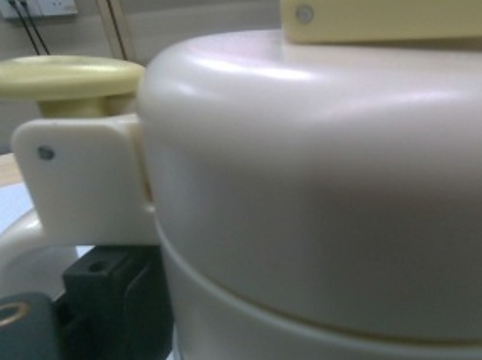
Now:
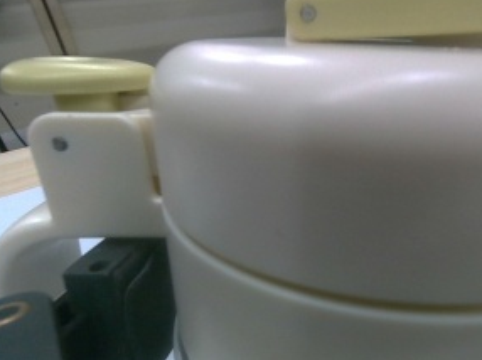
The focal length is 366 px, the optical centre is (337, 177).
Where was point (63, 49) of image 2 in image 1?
[123, 54]
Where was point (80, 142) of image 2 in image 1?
moved
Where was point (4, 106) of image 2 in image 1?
hidden
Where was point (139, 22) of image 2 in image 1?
[187, 31]
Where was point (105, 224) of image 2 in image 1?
moved
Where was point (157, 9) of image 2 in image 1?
[204, 19]
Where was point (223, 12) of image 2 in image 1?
[261, 23]
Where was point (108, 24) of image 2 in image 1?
[162, 32]
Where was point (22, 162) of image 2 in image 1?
hidden
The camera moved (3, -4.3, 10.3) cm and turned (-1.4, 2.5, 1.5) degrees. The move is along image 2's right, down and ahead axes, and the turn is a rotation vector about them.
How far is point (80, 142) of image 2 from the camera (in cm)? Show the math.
Match in image 1: it moved, so can't triangulate
Estimated depth ≈ 6.4 cm
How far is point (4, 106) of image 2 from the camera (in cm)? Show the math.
Match in image 1: hidden, so can't triangulate
Estimated depth ≈ 101.7 cm
